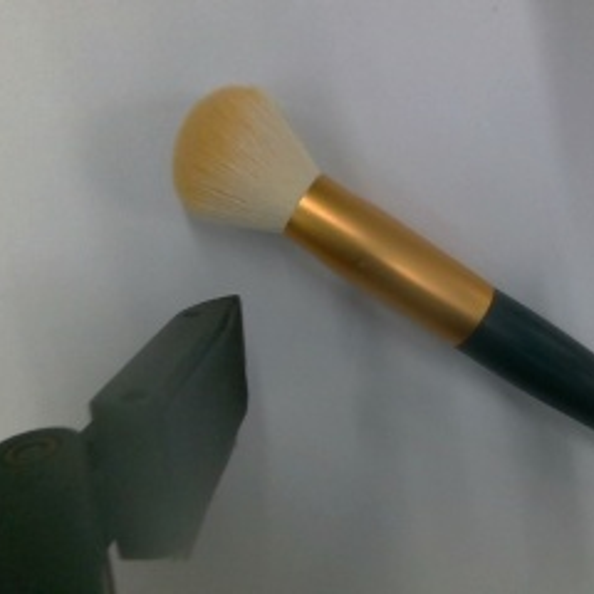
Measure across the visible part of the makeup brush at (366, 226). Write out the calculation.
Real size ≈ 9.4 cm
Endpoints: (183, 128), (571, 337)
Size in pixels = √((571 − 183)² + (337 − 128)²) = 441 px
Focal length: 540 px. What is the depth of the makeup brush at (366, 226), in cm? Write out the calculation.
Depth = focal length × real size ÷ size in pixels = 540 × 9.4 ÷ 441 = 11.5 cm
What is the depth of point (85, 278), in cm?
13.0
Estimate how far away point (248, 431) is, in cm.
13.3
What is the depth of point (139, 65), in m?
0.127
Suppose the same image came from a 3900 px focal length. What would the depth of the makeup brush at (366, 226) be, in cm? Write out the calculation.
Depth = focal length × real size ÷ size in pixels = 3900 × 9.4 ÷ 441 = 83.1 cm
